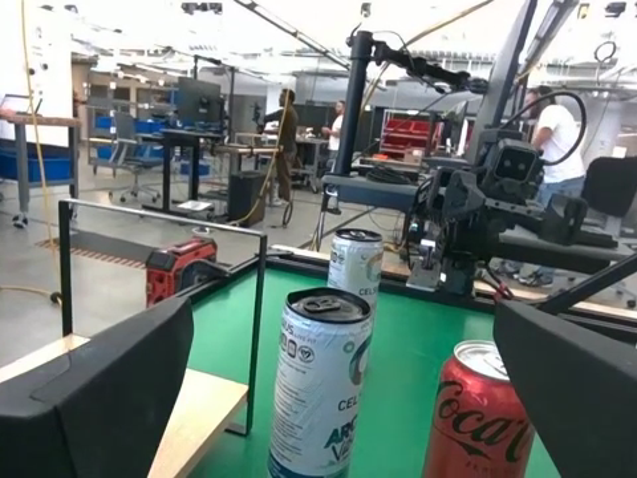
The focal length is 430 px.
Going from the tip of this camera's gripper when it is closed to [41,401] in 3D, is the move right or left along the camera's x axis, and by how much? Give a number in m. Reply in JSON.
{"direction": "left", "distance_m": 0.045}

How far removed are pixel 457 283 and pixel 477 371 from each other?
1.614 feet

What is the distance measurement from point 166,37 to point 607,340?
18.907 feet

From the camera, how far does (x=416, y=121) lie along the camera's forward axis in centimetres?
418.1

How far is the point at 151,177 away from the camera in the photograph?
528.8cm

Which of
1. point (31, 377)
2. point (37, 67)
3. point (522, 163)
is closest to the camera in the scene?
point (31, 377)

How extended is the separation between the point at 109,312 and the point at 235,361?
2347 mm

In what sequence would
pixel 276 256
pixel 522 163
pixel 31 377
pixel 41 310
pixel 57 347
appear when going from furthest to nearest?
pixel 41 310 → pixel 276 256 → pixel 522 163 → pixel 57 347 → pixel 31 377

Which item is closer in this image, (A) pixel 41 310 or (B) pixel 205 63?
(A) pixel 41 310

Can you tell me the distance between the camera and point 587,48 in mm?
4456

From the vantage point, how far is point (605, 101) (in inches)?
179.81

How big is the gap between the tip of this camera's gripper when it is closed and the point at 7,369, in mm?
365

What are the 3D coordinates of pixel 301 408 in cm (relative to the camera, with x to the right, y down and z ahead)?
(-1.0, 10.2, 25.8)

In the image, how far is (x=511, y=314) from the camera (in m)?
0.103

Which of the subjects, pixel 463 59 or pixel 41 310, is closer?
pixel 41 310

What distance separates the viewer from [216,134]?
186.09 inches

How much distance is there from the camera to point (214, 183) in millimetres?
5288

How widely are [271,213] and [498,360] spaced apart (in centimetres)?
463.8

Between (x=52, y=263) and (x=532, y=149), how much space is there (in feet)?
11.388

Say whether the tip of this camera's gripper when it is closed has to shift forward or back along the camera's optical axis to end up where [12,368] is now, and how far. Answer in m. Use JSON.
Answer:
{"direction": "forward", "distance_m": 0.237}

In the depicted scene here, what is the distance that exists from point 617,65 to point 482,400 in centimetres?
542.2

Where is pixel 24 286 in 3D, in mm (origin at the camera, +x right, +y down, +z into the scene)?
(-1905, 305, 2705)

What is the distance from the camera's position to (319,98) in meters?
5.207

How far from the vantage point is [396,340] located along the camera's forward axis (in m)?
0.583

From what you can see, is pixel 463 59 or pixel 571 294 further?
pixel 463 59

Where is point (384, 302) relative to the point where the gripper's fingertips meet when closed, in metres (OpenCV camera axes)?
(0.102, 0.085, 0.610)

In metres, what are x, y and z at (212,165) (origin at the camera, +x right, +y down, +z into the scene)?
(-1.322, -0.917, 5.344)
